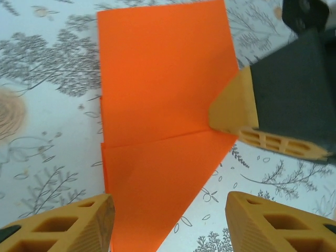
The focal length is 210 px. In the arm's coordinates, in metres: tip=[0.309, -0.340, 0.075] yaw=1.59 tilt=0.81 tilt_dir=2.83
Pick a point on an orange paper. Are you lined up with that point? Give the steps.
Orange paper: pixel (162, 105)
Where the gripper would land if lowered straight down: (149, 200)
Gap right in the image ≈ 0.008 m
Gap up in the image ≈ 0.065 m
Image right, in the arm's axes = (cos(yaw), sin(yaw)) = (cos(1.59), sin(1.59)) = (-0.019, 1.000)
Image up, in the arm's axes = (-sin(yaw), cos(yaw)) = (-1.000, -0.019)
Move = gap right × image right + gap up × image up = 0.008 × (-0.019, 1.000) + 0.065 × (-1.000, -0.019) = (-0.065, 0.007) m
Target = tip + move = (0.309, -0.340) + (-0.065, 0.007) = (0.244, -0.333) m
Distance to move = √((-0.065)² + 0.007²) = 0.065 m
Lined up (within 0.02 m)? 0.065 ≥ 0.02, so no
